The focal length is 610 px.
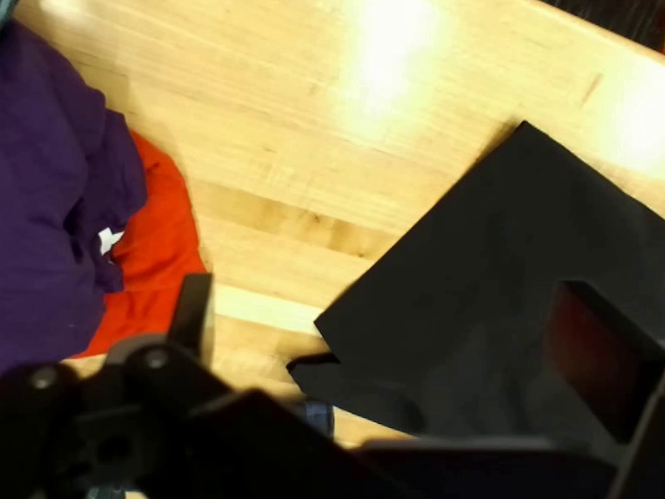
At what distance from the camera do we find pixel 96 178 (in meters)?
0.331

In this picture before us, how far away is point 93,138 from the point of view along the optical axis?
0.326 metres

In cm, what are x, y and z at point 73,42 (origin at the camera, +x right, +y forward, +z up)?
(-15.4, 34.8, 12.3)

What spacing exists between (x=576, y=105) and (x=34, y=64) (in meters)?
0.354

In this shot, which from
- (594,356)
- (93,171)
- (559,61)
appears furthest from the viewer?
(559,61)

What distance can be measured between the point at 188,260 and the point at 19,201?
14.9cm

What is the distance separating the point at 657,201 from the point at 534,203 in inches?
4.28

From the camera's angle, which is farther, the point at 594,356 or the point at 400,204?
the point at 400,204

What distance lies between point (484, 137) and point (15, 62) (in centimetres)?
30.6

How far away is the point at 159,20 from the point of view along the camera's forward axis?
13.91 inches

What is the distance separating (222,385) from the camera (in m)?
0.102

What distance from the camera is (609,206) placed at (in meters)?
0.479

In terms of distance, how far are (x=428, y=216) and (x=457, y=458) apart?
38.0 cm

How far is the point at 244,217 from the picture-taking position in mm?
434

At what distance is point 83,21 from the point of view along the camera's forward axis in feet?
1.128

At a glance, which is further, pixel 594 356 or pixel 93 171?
pixel 93 171

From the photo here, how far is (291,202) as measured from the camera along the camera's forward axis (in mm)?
436

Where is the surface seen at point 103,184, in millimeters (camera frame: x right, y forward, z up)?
(-131, 338, 37)

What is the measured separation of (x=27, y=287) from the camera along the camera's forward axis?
0.318 m

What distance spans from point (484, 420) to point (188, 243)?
0.942 feet

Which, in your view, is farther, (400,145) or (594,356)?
(400,145)

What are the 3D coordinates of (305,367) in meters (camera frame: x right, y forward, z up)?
(-0.023, 0.500, -0.096)

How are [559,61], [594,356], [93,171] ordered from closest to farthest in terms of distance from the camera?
[594,356] → [93,171] → [559,61]
